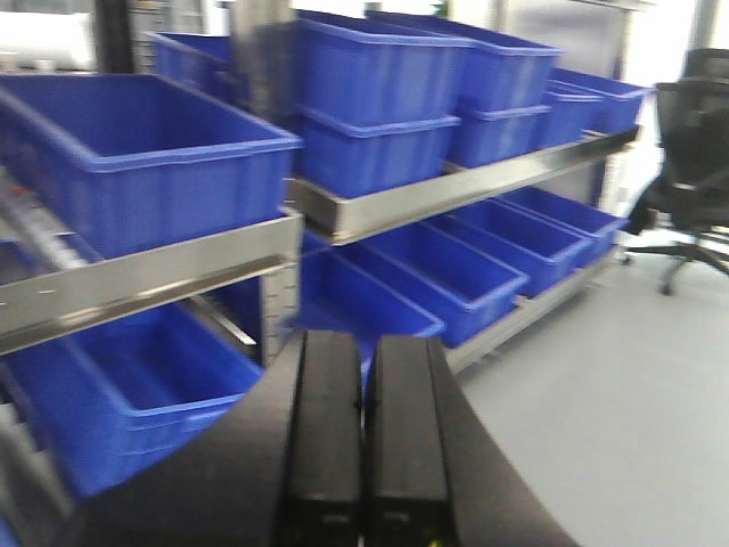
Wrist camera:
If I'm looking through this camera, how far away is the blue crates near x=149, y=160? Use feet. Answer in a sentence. The blue crates near x=149, y=160 appears at a camera distance of 2.5 feet.
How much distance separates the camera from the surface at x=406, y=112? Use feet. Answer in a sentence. In this image, the depth of the surface at x=406, y=112 is roughly 3.3 feet.
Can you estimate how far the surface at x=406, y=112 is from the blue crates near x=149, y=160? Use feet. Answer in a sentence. The segment joining the blue crates near x=149, y=160 and the surface at x=406, y=112 has a length of 1.5 feet.
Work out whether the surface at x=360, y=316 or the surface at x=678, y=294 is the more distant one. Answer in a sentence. Between the surface at x=360, y=316 and the surface at x=678, y=294, the more distant from the lens is the surface at x=678, y=294.
